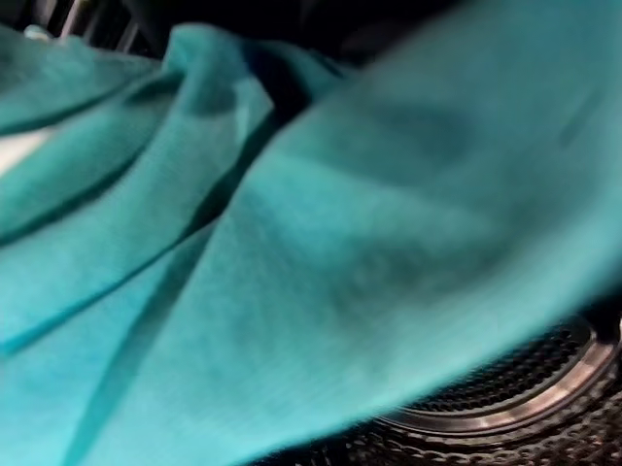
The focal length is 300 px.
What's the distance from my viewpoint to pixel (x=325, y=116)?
6.4 cm
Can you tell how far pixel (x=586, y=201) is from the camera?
6.3 cm
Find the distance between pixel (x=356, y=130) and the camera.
6.4 cm
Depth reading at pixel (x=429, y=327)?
6.0 cm
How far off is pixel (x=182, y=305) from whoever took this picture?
6.0 cm
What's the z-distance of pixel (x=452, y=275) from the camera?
6.2 cm
